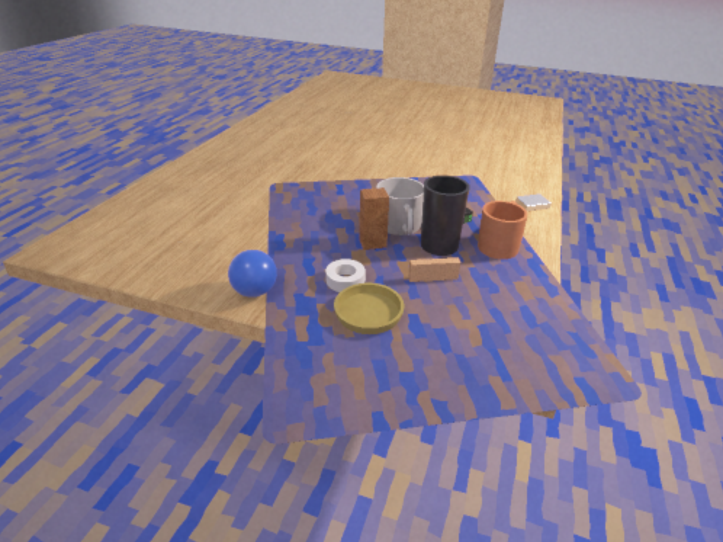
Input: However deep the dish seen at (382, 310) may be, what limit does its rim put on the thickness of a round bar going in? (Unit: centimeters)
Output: 8.7 centimeters
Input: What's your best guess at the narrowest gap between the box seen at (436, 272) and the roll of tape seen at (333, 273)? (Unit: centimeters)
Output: 6.7 centimeters
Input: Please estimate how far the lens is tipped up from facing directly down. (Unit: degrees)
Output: 54 degrees
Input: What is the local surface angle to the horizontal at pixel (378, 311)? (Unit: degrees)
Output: 0 degrees
